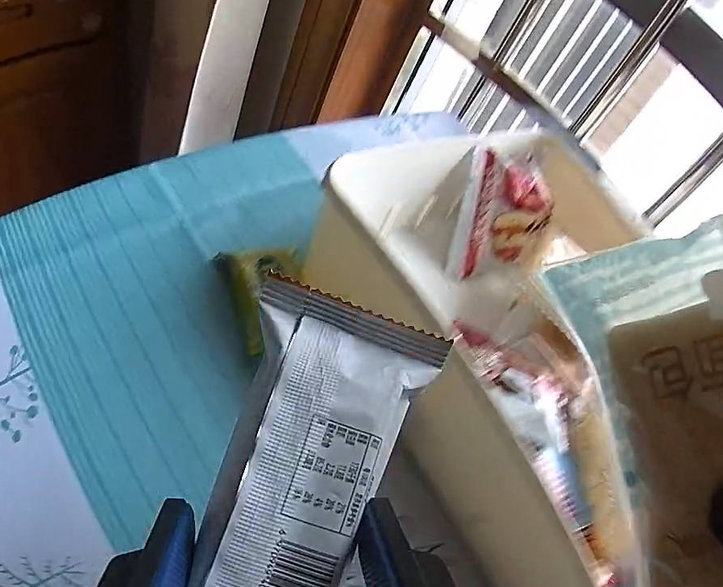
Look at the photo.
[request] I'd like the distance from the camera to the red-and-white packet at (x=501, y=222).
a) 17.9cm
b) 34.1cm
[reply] b) 34.1cm
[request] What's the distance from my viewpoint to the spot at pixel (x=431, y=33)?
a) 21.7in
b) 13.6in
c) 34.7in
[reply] a) 21.7in
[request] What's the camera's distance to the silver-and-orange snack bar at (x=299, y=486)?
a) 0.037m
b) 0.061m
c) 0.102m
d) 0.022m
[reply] c) 0.102m
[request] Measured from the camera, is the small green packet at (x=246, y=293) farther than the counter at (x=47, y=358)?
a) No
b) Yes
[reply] b) Yes
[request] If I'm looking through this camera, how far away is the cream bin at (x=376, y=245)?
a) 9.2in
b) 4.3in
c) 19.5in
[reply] a) 9.2in
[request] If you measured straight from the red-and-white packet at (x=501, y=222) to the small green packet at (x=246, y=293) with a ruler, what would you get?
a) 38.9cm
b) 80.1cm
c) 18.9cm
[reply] c) 18.9cm
